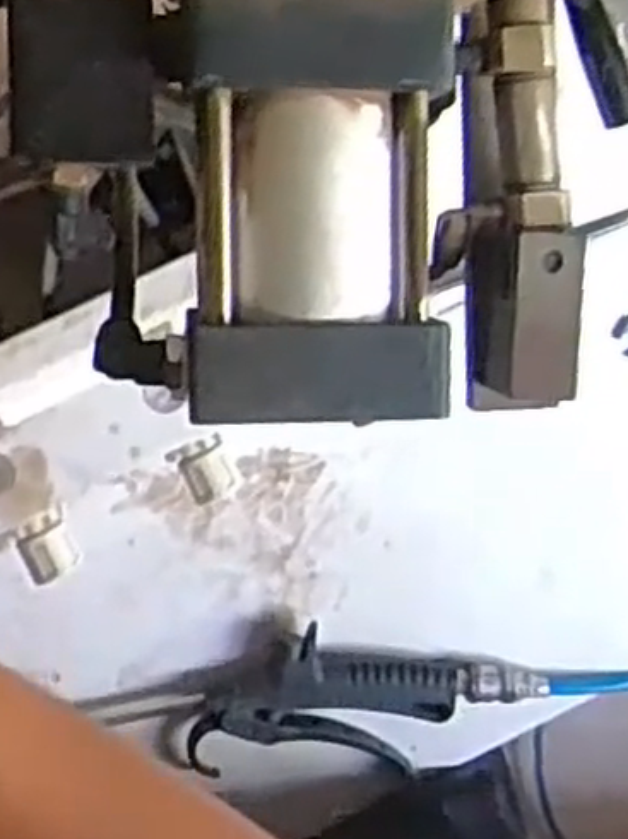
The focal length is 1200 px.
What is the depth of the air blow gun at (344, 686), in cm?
73.9
